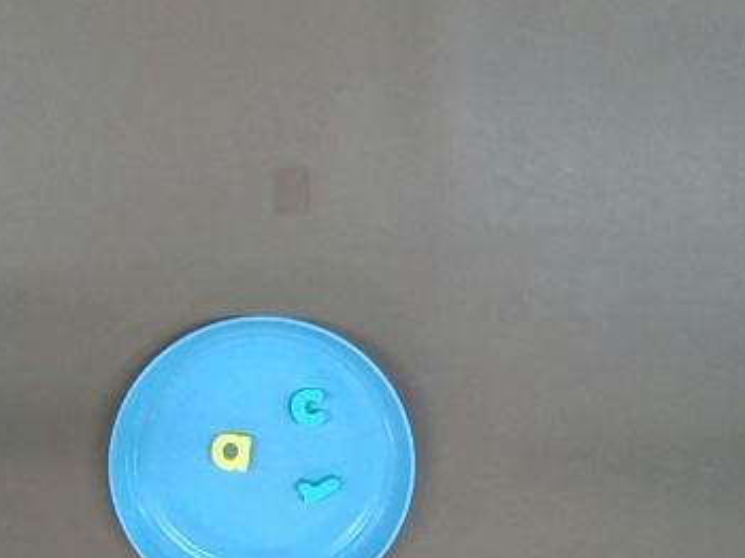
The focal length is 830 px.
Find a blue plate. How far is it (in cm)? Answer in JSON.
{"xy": [265, 437], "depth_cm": 55.1}
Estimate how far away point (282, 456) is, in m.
0.552
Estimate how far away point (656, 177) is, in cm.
54.1
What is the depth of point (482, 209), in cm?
54.2
